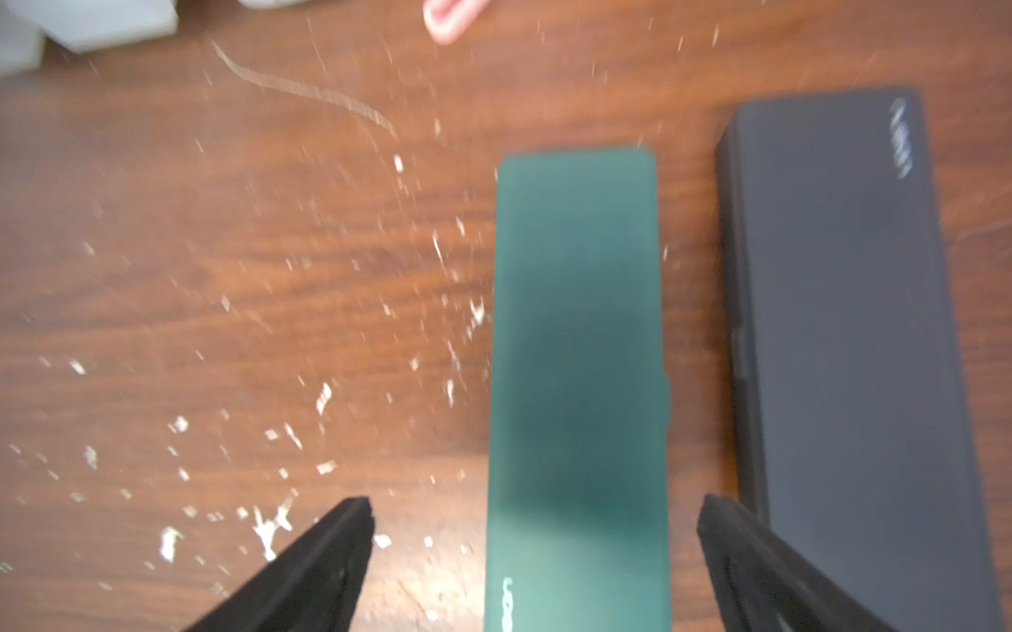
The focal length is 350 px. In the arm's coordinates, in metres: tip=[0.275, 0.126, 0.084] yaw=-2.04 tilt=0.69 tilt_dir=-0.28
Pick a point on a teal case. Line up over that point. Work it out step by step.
Teal case: pixel (577, 571)
Spot straight below the gripper: (542, 480)
Gap right in the image ~ 0.013 m
Gap up in the image ~ -0.030 m
Image right, in the arm's axes = (cos(yaw), sin(yaw)) = (cos(-2.04), sin(-2.04)) = (-0.452, -0.892)
Image up, in the arm's axes = (-sin(yaw), cos(yaw)) = (0.892, -0.452)
Move = gap right * image right + gap up * image up = 0.013 * (-0.452, -0.892) + (-0.030) * (0.892, -0.452) = (-0.033, 0.002) m
Target = tip + move = (0.275, 0.126) + (-0.033, 0.002) = (0.242, 0.128) m
Distance to move = sqrt((-0.033)**2 + 0.002**2) = 0.033 m
Lined up to begin with (within 0.02 m)? 0.033 >= 0.02, so no
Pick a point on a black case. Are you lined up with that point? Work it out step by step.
Black case: pixel (859, 479)
Spot straight below the gripper: (542, 480)
Gap right in the image ~ 0.112 m
Gap up in the image ~ 0.004 m
Image right, in the arm's axes = (cos(yaw), sin(yaw)) = (cos(-2.04), sin(-2.04)) = (-0.452, -0.892)
Image up, in the arm's axes = (-sin(yaw), cos(yaw)) = (0.892, -0.452)
Move = gap right * image right + gap up * image up = 0.112 * (-0.452, -0.892) + 0.004 * (0.892, -0.452) = (-0.047, -0.102) m
Target = tip + move = (0.275, 0.126) + (-0.047, -0.102) = (0.228, 0.024) m
Distance to move = sqrt((-0.047)**2 + (-0.102)**2) = 0.112 m
Lined up (within 0.02 m)? 0.112 >= 0.02, so no
